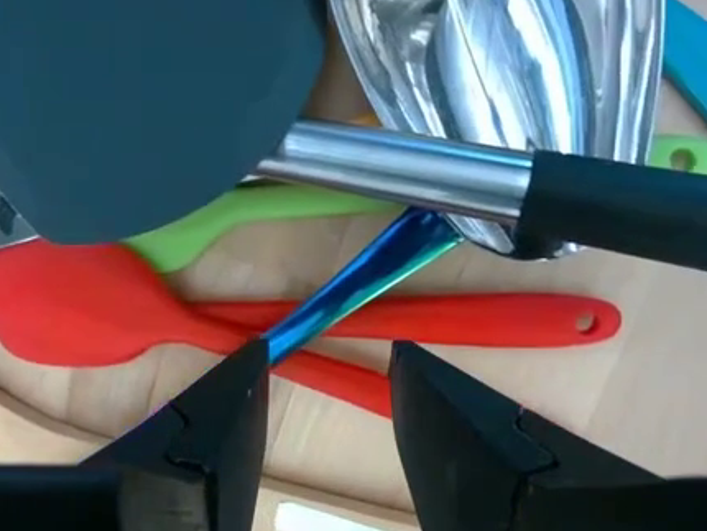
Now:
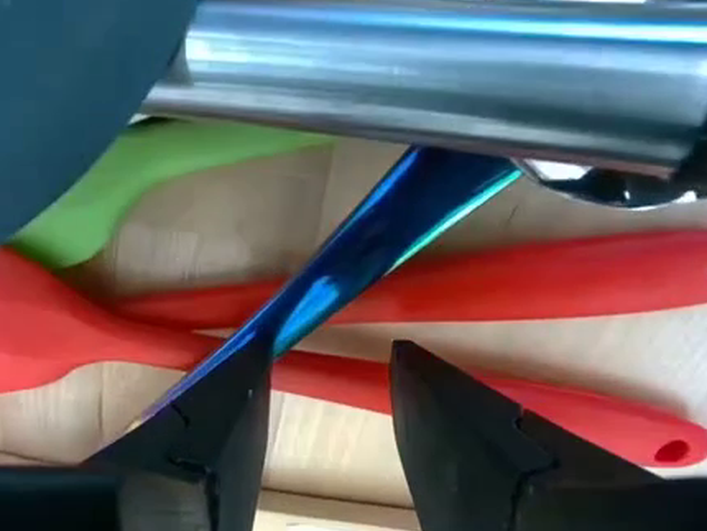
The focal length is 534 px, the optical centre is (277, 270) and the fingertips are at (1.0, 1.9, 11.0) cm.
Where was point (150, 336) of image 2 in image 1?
[207, 327]
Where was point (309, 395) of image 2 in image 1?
[314, 388]
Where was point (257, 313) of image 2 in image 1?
[281, 321]
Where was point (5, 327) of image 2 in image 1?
[108, 309]
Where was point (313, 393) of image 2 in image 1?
[316, 387]
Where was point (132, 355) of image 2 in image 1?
[191, 341]
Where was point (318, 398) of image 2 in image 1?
[320, 392]
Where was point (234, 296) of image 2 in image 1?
[268, 309]
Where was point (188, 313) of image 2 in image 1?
[235, 316]
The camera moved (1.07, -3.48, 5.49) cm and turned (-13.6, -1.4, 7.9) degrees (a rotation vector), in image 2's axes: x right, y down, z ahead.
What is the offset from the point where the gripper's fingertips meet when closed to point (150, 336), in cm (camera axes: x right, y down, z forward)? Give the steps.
In image 1: (207, 327)
Lens distortion: small
Corrected for the turn = (207, 327) rotated by (13.6, 1.4, -7.9) degrees = (220, 208)
Shift in y = 208 - 336 = -128 px
Pixels from centre = 208 - 270 = -62 px
Depth = (focal length * move down - pixels from centre * move ahead) / shift = (534 * (-3.48) - (-62) * 5.49) / (-128) = (-1858.32 - (-340.38)) / (-128) = -1517.94 / (-128) = 11.9 cm
Right of the camera = (x - centre x) * depth / focal length = (150 - 277) * 11.9 / 534 = -2.8 cm
Down from the camera = (y - centre y) * depth / focal length = (336 - 270) * 11.9 / 534 = 1.5 cm
From the fingertips = (right, down, depth) - fingertips = (-2.8, 1.5, 11.9) - (1.0, 1.9, 11.0) = (-3.8, -0.4, 0.9) cm
Would closing now pinch that exact spot? maybe
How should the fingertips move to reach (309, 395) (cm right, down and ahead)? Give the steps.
In image 1: (314, 388)
Lens distortion: small
Corrected for the turn = (314, 388) rotated by (13.6, 1.4, -7.9) degrees = (333, 253)
Shift in y = 253 - 395 = -142 px
Pixels from centre = 253 - 270 = -17 px
Depth = (focal length * move down - pixels from centre * move ahead) / shift = (534 * (-3.48) - (-17) * 5.49) / (-142) = (-1858.32 - (-93.33)) / (-142) = -1764.99 / (-142) = 12.4 cm
Right of the camera = (x - centre x) * depth / focal length = (309 - 277) * 12.4 / 534 = 0.7 cm
Down from the camera = (y - centre y) * depth / focal length = (395 - 270) * 12.4 / 534 = 2.9 cm
From the fingertips = (right, down, depth) - fingertips = (0.7, 2.9, 12.4) - (1.0, 1.9, 11.0) = (-0.3, 1.0, 1.4) cm
Would closing now pinch that exact spot? maybe
